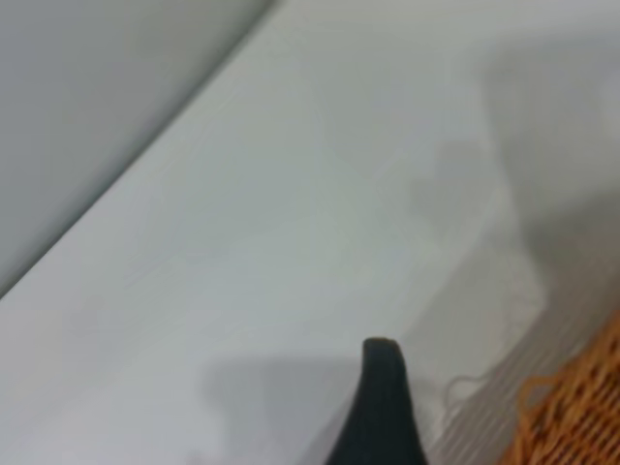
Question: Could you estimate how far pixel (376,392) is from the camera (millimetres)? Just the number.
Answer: 101

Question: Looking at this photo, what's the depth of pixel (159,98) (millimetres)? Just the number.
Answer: 420

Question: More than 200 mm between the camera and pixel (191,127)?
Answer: Yep

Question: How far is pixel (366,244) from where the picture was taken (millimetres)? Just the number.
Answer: 389

